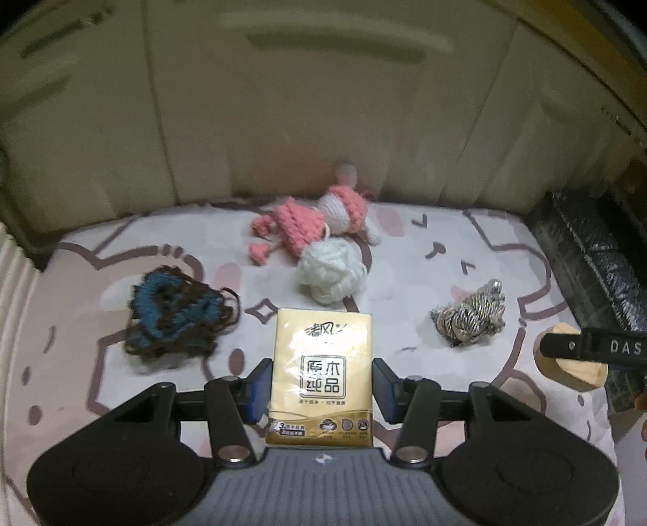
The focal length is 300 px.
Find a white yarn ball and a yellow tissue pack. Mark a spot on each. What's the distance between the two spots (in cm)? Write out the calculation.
White yarn ball: pixel (331, 265), depth ≈ 25.3 cm
Yellow tissue pack: pixel (322, 397), depth ≈ 13.4 cm
Gap across the image ≈ 7.2 cm
Depth gap = 25.3 - 13.4 = 11.9 cm
Straight-line distance = √(gap across the image² + depth gap²) = √(7.2² + 11.9²) = 13.9 cm
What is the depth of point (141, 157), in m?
0.259
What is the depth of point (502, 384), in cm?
25.8
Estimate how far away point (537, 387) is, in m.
0.259
